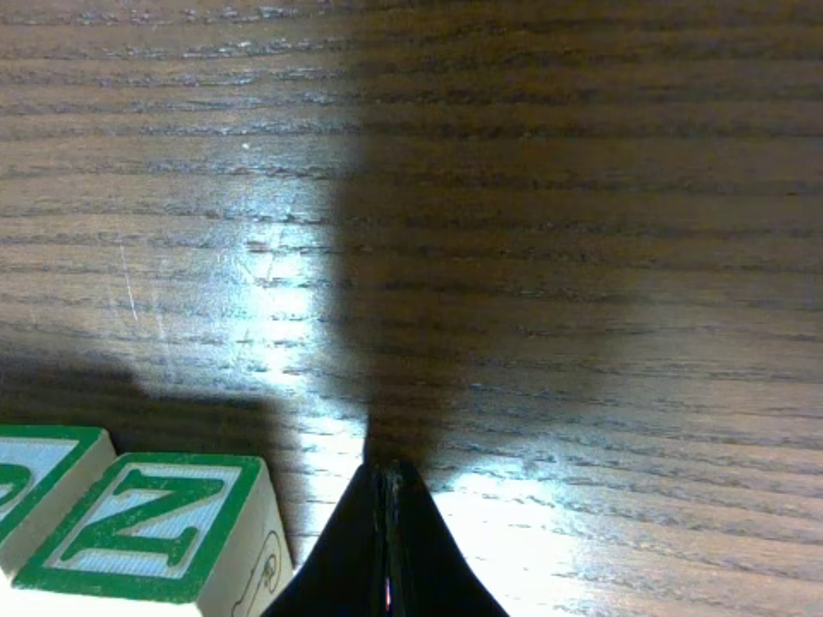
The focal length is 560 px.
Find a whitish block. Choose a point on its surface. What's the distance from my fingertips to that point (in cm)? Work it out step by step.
Where the fingertips would meet: pixel (379, 510), depth ≈ 9.5 cm
Whitish block: pixel (167, 547), depth ≈ 7.9 cm
Ahead = object depth - fingertip depth = 7.9 - 9.5 = -1.6 cm
Right of the fingertips ≈ -3.0 cm
Down from the fingertips ≈ 0.0 cm
Distance = sqrt(ahead^2 + right^2 + down^2) = sqrt((-1.6)^2 + (-3.0)^2 + 0.0^2) = 3.4 cm
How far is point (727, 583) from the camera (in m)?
0.092
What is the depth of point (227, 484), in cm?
9.1
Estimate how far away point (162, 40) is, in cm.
6.9
